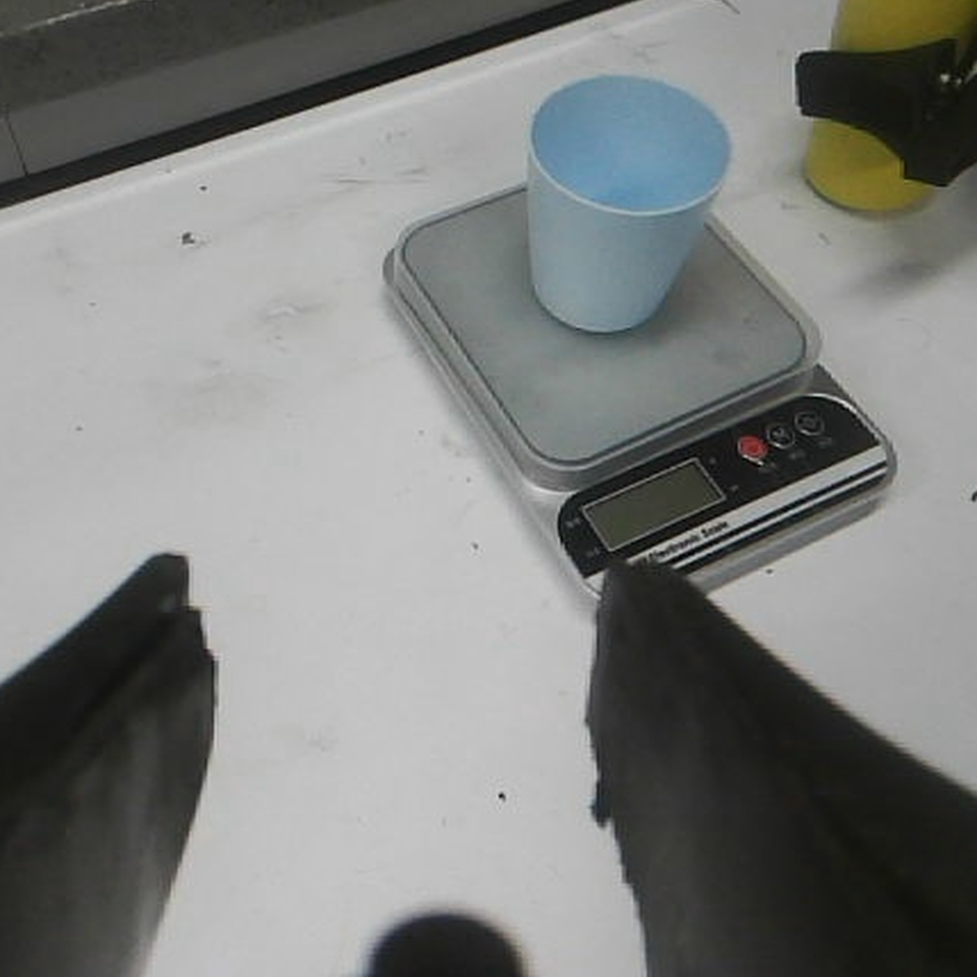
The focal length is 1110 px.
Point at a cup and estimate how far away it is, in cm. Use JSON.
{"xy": [627, 151], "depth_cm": 44.2}
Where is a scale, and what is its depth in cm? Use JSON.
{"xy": [688, 440], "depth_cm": 44.9}
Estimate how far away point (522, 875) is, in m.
0.373
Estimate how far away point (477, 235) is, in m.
0.495
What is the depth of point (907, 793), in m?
0.076
